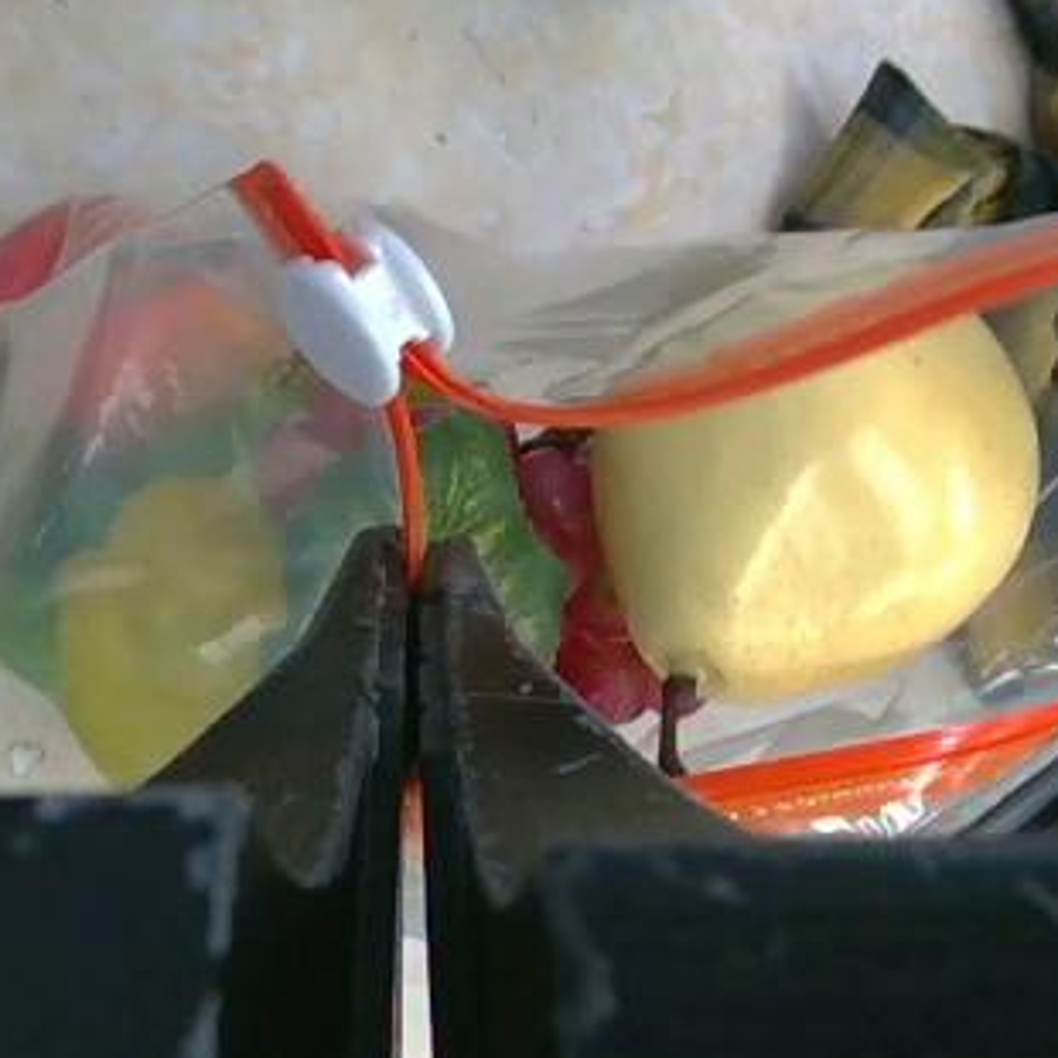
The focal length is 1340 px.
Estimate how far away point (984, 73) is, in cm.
64.8
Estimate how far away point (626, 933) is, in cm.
3.2
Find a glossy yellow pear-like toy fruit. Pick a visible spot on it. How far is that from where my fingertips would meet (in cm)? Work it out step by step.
Where the fingertips would meet: at (422, 569), depth ≈ 14.9 cm
Glossy yellow pear-like toy fruit: at (800, 534), depth ≈ 21.2 cm
Ahead = object depth - fingertip depth = 21.2 - 14.9 = 6.3 cm
Right of the fingertips ≈ 6.1 cm
Down from the fingertips ≈ 0.3 cm
Distance = sqrt(ahead^2 + right^2 + down^2) = sqrt(6.3^2 + 6.1^2 + 0.3^2) = 8.8 cm
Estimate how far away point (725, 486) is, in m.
0.211
